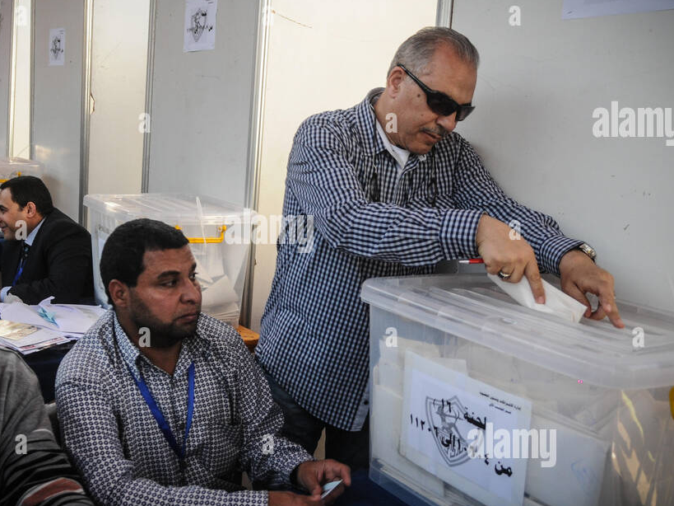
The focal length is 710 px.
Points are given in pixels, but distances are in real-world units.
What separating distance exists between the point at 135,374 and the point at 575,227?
1039 mm

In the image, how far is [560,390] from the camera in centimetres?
115

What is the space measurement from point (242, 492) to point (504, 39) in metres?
1.21

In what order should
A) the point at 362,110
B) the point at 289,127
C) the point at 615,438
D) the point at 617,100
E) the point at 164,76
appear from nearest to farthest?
the point at 615,438, the point at 617,100, the point at 362,110, the point at 289,127, the point at 164,76

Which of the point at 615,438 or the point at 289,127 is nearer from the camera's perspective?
the point at 615,438

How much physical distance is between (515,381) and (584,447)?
0.51ft

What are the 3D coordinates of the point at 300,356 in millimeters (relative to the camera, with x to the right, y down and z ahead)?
(-97, 273, 1873)

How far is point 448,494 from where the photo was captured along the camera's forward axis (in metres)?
1.35

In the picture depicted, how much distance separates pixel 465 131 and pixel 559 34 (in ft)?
1.16

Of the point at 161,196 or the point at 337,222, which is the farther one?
the point at 161,196

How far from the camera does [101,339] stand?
1618 mm

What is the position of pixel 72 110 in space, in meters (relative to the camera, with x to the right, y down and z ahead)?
(-1.54, -0.83, 4.04)

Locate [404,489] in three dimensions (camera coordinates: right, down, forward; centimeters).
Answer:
(13, 48, 144)

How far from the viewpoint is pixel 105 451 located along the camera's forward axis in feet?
4.65

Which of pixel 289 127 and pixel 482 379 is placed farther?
pixel 289 127

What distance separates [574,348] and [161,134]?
8.12 feet

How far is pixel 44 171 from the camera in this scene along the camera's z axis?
4477mm

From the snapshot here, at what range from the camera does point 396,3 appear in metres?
2.77

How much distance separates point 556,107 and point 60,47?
3.45 m

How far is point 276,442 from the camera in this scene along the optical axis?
1.71 m

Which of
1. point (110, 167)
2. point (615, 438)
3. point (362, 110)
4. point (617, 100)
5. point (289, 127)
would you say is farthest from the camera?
point (110, 167)

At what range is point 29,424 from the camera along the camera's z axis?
4.50 feet

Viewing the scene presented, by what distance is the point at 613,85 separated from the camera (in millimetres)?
1535
